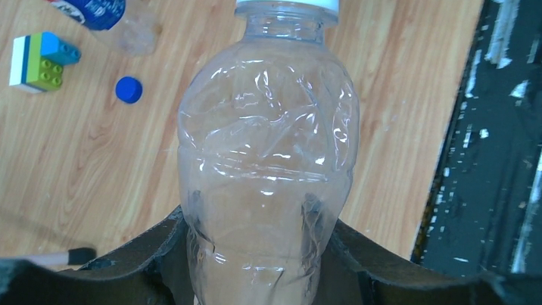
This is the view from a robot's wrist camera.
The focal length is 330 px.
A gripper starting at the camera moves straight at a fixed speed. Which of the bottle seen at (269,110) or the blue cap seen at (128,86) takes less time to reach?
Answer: the bottle
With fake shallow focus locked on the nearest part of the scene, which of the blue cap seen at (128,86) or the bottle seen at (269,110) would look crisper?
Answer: the bottle
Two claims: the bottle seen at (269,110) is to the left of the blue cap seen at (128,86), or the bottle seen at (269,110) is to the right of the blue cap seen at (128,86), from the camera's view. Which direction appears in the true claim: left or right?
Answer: right
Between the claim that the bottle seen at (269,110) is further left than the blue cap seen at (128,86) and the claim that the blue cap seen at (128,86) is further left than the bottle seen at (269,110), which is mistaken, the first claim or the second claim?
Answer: the first claim
